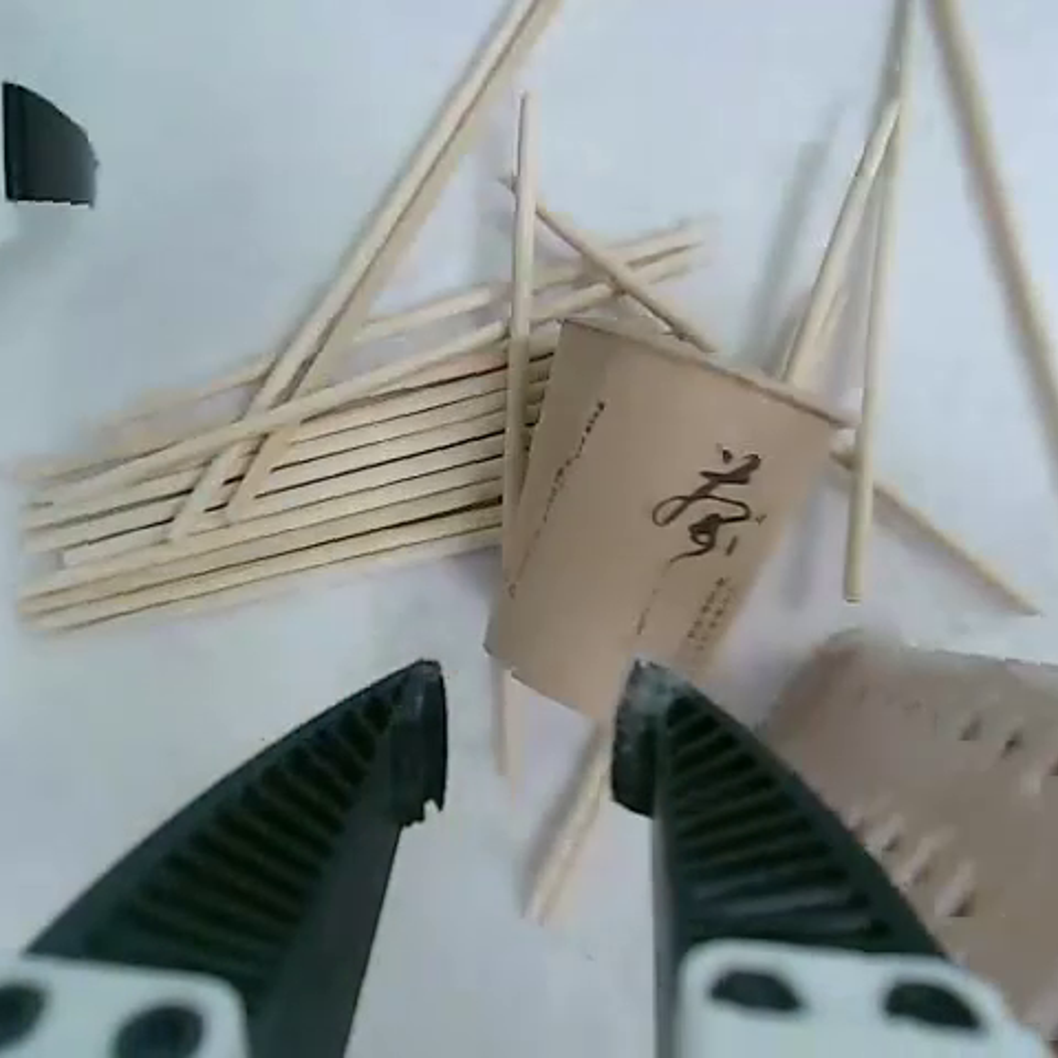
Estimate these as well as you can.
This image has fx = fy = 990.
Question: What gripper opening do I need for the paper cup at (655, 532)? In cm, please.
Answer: Around 5.5 centimetres across.

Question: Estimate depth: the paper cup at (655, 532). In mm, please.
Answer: Depth: 212 millimetres.

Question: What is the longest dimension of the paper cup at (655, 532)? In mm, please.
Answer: around 81 millimetres

